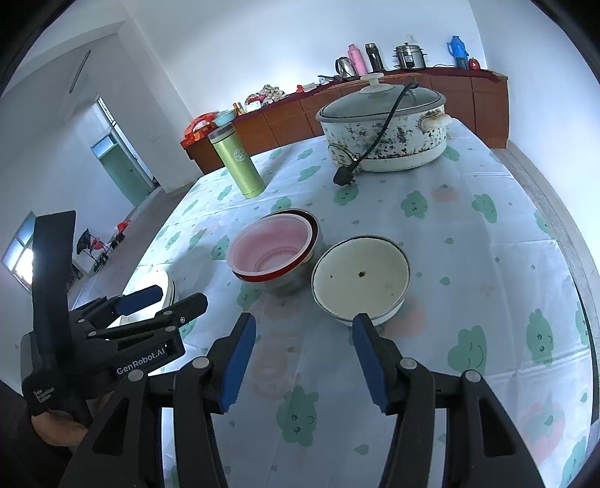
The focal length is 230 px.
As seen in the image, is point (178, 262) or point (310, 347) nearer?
point (310, 347)

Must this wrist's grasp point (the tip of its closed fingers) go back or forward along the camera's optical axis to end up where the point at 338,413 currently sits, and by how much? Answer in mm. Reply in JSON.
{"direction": "forward", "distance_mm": 59}

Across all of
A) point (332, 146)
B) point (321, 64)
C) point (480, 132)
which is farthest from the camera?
point (321, 64)

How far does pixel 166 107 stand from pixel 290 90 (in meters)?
1.828

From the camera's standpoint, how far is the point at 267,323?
0.291m

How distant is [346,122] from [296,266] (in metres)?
0.275

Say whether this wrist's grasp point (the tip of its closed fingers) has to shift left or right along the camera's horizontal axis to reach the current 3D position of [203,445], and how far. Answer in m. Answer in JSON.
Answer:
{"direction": "left", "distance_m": 0.027}

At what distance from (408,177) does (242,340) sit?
399 millimetres

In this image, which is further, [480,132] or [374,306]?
[480,132]

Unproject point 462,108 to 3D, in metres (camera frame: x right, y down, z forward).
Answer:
(1.409, -1.322, 1.336)

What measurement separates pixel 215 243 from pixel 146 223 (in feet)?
13.700

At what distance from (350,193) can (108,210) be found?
245.11 inches

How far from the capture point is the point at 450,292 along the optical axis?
22.2 centimetres

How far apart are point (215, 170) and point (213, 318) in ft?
9.088

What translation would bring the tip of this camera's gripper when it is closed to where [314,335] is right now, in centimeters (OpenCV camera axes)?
(1.2, 5.2, 12.6)

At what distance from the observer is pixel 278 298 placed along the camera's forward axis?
0.311m

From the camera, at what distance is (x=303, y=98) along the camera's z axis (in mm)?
1757

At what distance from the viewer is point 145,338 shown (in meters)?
0.107

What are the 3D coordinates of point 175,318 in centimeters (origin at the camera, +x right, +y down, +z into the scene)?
(-9.1, 4.3, 14.4)

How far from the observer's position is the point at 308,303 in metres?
0.288

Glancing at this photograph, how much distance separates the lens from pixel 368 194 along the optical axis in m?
0.379

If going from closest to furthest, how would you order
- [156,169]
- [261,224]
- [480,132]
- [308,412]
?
[308,412] < [261,224] < [480,132] < [156,169]

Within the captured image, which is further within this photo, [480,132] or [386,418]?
[480,132]

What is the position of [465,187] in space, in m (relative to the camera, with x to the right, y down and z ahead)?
(0.277, -0.121, 0.306)

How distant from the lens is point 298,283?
27.8 cm

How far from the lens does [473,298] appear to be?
20.4 cm

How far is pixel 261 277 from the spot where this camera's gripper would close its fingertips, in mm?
133
